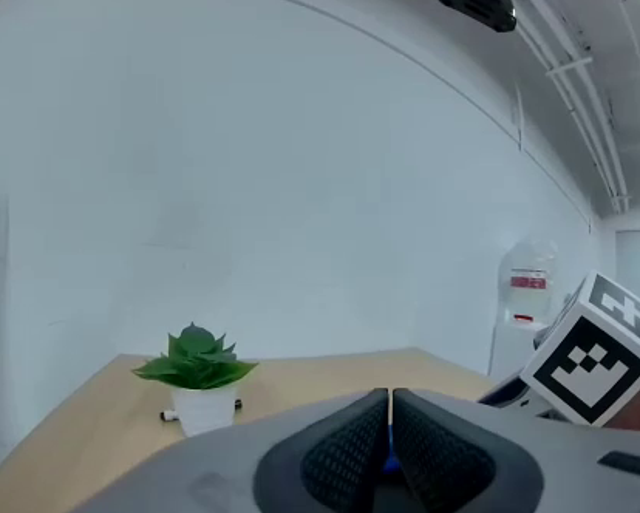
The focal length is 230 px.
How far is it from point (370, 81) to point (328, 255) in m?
0.715

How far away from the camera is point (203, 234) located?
2.053 feet

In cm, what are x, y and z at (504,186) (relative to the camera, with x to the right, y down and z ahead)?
(104.2, -44.3, 106.1)

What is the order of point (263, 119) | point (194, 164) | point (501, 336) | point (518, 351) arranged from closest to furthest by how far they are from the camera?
1. point (194, 164)
2. point (263, 119)
3. point (518, 351)
4. point (501, 336)

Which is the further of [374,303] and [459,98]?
[459,98]

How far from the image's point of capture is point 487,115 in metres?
1.055

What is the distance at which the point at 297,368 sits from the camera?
0.588 metres

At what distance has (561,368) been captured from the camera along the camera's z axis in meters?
0.078

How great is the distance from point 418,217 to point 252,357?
0.748 meters

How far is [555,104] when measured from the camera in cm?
139.8

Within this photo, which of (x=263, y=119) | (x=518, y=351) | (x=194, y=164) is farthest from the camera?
(x=518, y=351)

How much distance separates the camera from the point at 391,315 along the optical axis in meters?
0.783

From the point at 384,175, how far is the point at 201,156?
0.582m

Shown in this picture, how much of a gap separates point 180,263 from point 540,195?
215.2cm

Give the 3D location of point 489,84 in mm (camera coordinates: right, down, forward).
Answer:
(1030, -1200, 1099)

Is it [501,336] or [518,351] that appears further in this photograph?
[501,336]

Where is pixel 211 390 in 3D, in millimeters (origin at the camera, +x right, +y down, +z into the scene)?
(-149, 168, 277)

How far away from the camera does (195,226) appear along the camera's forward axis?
2.038ft

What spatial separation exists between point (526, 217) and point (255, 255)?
5.233 ft

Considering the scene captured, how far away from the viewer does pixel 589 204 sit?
1.894 m

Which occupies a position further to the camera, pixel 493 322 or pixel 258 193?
pixel 493 322

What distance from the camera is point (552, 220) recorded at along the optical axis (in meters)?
1.314

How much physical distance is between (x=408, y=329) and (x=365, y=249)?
353 mm
